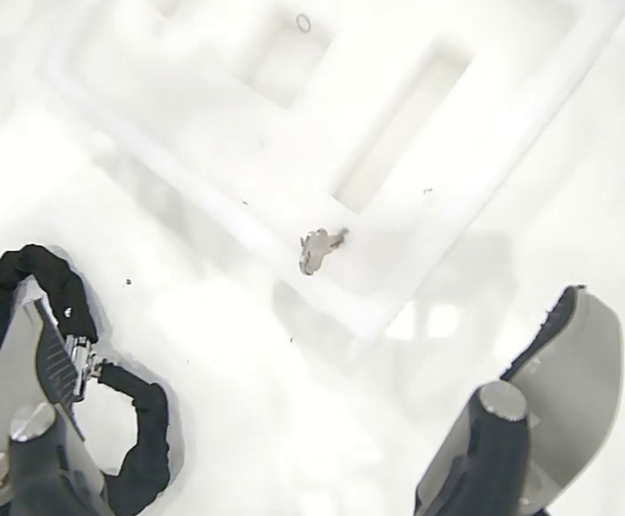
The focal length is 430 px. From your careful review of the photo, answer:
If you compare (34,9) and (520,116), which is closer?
(520,116)

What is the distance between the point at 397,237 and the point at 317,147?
0.069 meters

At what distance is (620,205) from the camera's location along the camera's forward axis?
0.227m

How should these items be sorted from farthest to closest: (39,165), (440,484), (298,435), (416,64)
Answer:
(39,165), (298,435), (416,64), (440,484)

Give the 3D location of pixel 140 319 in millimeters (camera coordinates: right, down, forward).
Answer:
(-129, 45, 306)

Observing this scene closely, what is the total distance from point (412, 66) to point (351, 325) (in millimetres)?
142

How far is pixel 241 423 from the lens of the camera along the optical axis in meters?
0.279

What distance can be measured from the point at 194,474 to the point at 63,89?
0.285 m

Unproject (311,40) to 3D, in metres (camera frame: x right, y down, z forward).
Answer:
(-0.002, -0.128, 0.253)

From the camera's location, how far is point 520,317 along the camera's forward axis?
238 mm

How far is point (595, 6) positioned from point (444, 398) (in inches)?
8.32

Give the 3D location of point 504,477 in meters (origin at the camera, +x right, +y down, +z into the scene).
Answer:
(0.032, 0.037, 0.071)

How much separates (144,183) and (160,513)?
9.49 inches

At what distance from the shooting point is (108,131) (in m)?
0.281

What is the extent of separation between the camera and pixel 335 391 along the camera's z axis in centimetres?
26.4

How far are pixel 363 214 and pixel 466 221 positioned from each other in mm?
52

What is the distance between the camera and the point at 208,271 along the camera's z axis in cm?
29.5

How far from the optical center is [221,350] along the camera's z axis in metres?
0.288

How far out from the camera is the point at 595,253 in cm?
22.9

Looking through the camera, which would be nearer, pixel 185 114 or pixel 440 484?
pixel 440 484

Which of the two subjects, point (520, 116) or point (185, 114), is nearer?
point (520, 116)

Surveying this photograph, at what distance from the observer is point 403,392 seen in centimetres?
25.3

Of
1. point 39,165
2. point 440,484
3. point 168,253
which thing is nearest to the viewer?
point 440,484
